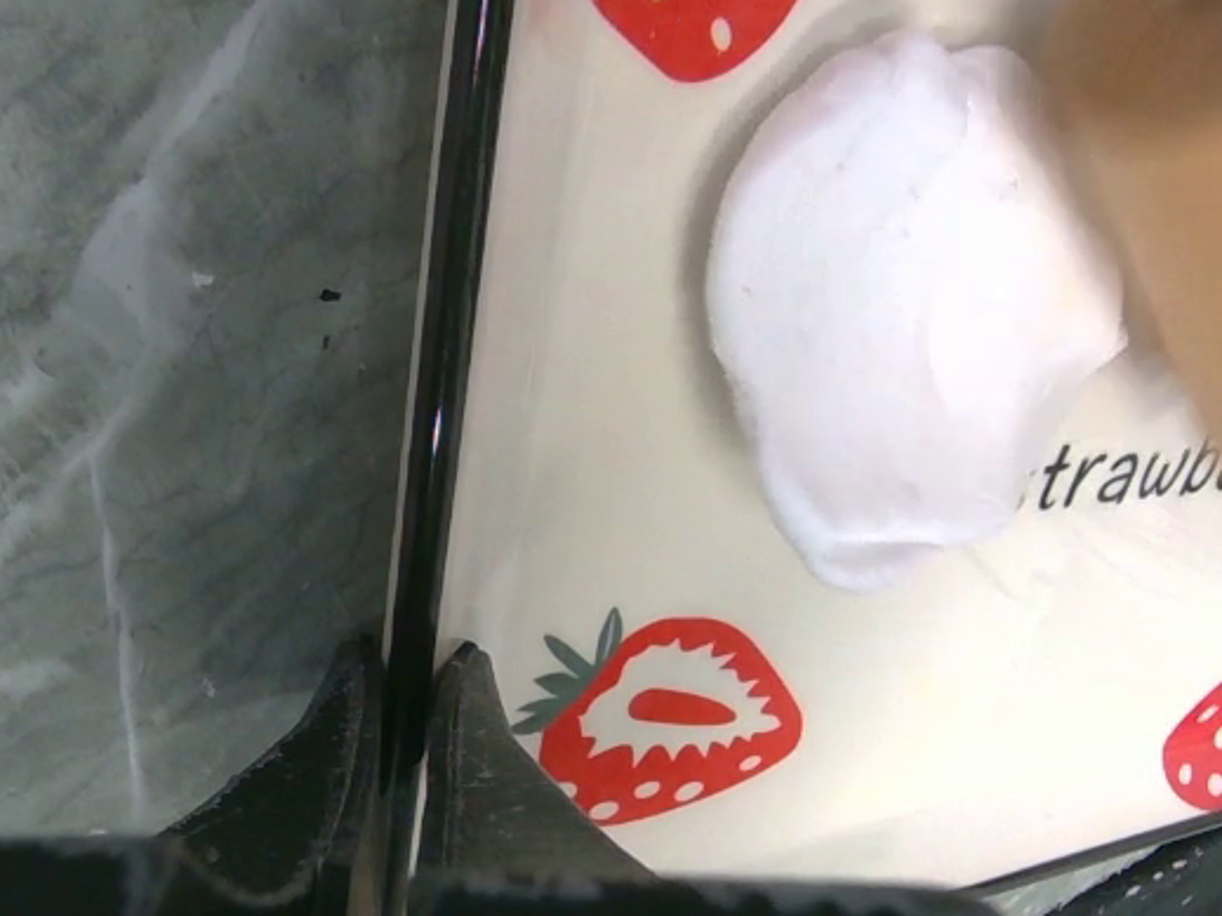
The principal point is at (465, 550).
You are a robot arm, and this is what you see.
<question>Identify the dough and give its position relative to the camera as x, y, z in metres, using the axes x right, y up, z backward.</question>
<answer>0.058, 0.034, -0.130</answer>
